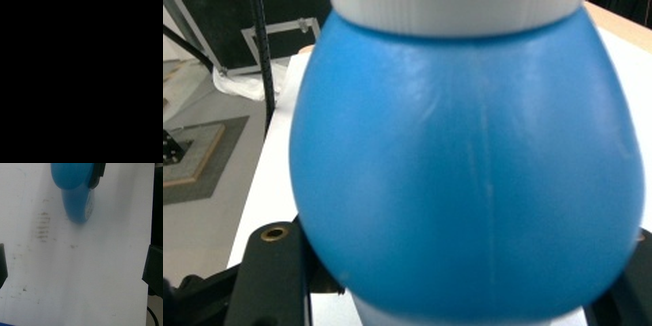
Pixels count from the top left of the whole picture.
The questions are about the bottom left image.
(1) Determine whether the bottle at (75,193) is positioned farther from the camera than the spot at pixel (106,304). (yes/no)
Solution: no
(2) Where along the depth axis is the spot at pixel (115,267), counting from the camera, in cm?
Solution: 32.6 centimetres
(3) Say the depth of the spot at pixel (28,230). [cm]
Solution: 33.7 centimetres
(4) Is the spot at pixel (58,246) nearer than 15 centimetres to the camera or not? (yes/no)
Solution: no
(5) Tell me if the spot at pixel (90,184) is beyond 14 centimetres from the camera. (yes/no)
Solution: yes
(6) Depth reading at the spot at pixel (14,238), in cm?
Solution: 33.3 centimetres
